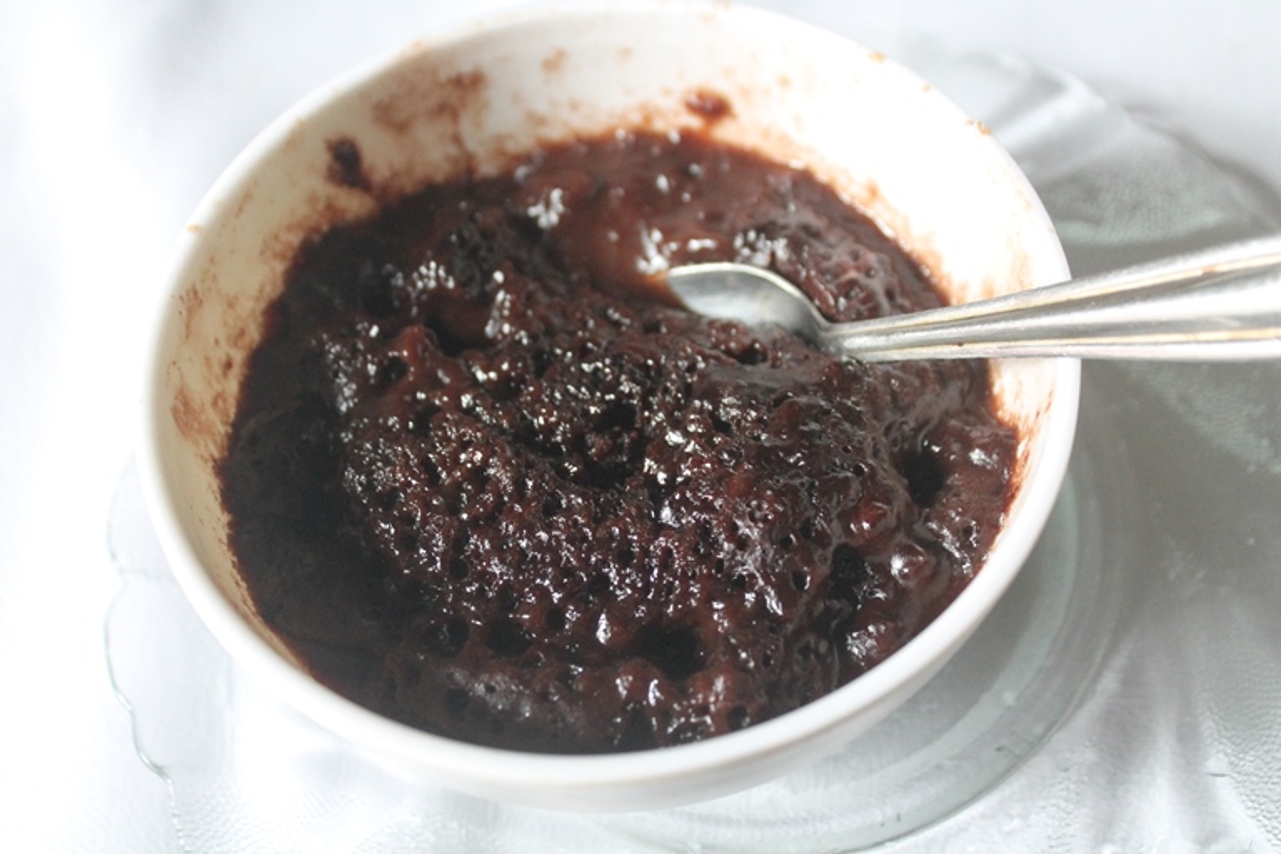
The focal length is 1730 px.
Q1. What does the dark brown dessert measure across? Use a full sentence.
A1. To fit around the dark brown dessert, the fingers should spread 0.100 m.

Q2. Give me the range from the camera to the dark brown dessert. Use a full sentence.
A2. The camera's distance to the dark brown dessert comes out to 0.221 m.

